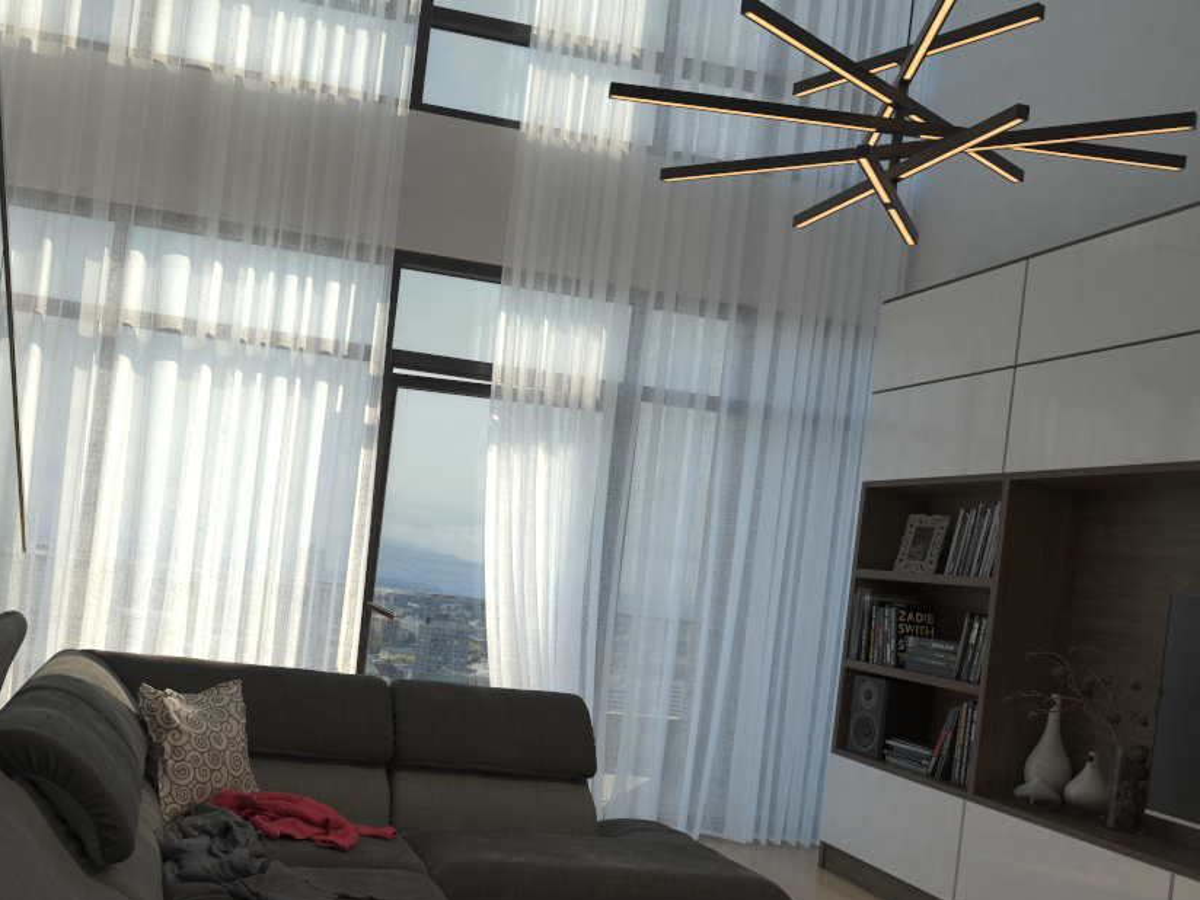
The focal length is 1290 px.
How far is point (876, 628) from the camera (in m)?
5.513
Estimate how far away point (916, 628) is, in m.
5.276
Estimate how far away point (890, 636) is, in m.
5.462
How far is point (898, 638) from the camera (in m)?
5.349
